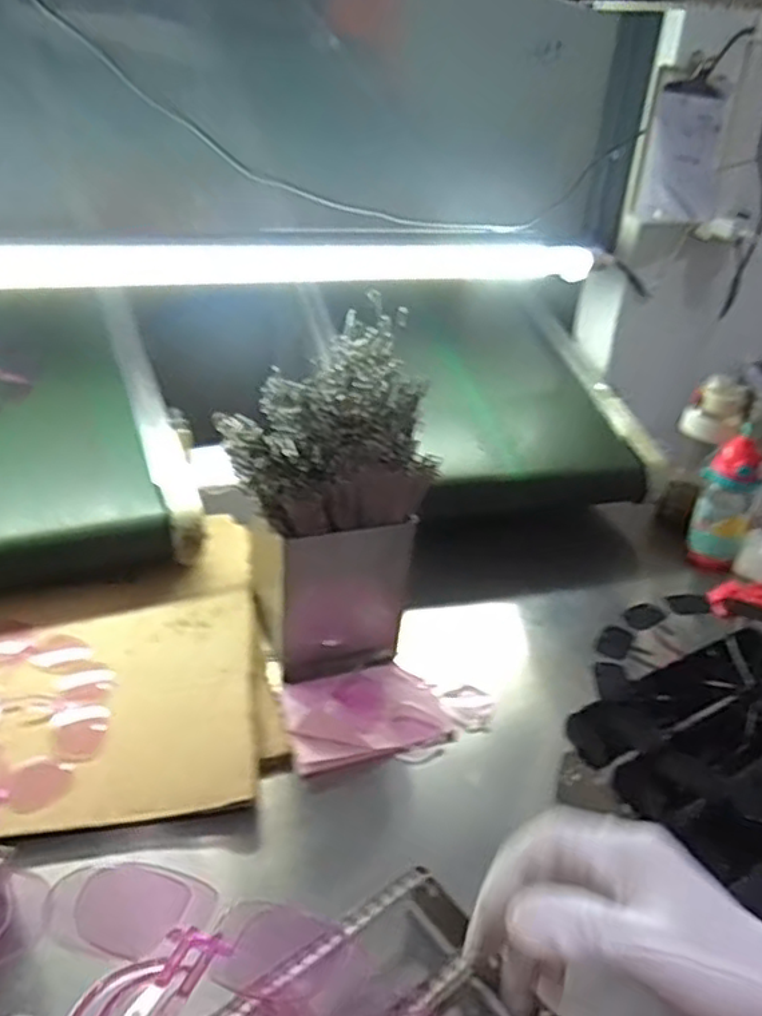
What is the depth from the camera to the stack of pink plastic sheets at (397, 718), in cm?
87.8
